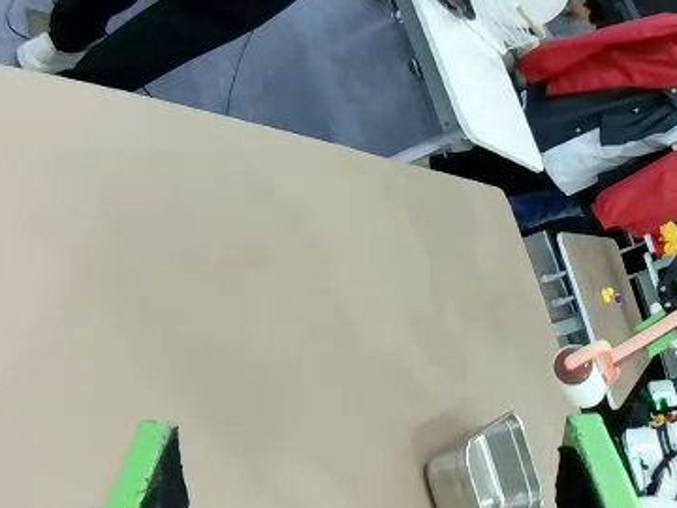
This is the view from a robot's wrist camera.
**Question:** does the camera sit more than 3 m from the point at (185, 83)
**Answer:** No

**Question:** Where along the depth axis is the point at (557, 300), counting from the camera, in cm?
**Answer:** 202.8 cm

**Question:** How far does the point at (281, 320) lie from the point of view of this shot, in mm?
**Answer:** 564 mm

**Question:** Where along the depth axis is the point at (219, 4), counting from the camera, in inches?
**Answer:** 44.5 in

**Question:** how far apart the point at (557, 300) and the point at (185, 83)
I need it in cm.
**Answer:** 130.1 cm

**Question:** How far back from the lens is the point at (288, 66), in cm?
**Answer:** 248.7 cm

